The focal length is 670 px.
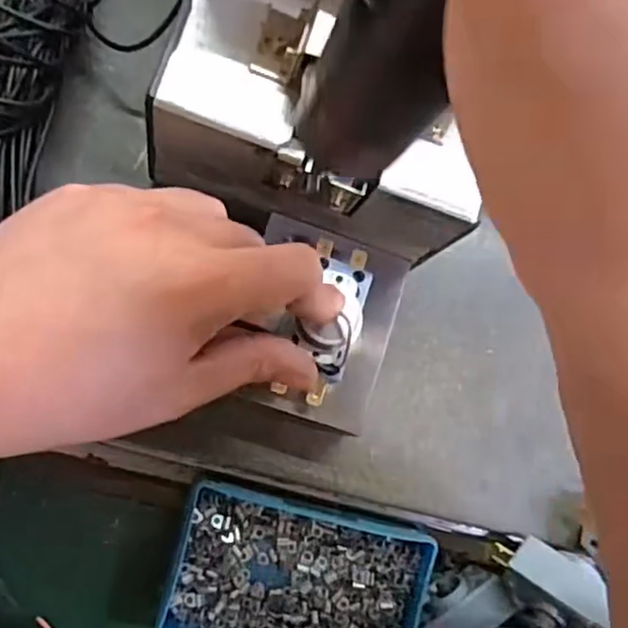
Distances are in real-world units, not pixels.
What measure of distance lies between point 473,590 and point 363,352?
127 millimetres

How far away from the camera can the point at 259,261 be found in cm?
20.7

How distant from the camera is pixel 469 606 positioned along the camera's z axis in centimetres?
31.3

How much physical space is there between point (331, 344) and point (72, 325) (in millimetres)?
111

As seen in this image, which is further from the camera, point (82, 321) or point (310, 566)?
point (310, 566)

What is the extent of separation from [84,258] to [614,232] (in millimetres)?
141

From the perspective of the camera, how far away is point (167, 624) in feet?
0.978

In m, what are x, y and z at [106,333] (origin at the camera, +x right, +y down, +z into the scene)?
(-0.058, 0.006, 0.183)

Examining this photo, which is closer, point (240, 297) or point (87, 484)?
point (240, 297)

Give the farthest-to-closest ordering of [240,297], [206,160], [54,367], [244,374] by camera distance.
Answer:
[206,160]
[244,374]
[240,297]
[54,367]

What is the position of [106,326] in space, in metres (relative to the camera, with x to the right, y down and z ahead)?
(-0.058, 0.004, 0.183)

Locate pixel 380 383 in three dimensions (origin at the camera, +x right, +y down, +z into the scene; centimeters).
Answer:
(3.0, 3.2, 31.3)

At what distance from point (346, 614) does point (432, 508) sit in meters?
0.064

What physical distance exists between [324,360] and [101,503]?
132 mm

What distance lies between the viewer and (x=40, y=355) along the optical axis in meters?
0.180

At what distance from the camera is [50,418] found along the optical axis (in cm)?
18.2

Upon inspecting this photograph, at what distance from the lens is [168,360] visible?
0.648ft

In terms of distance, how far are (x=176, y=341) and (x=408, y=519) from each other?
0.545 ft

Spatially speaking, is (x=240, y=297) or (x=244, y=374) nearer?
(x=240, y=297)

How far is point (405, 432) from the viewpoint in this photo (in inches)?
12.24

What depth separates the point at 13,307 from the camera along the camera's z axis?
182mm

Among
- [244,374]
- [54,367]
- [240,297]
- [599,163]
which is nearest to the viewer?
[599,163]

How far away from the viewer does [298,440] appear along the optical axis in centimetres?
30.3
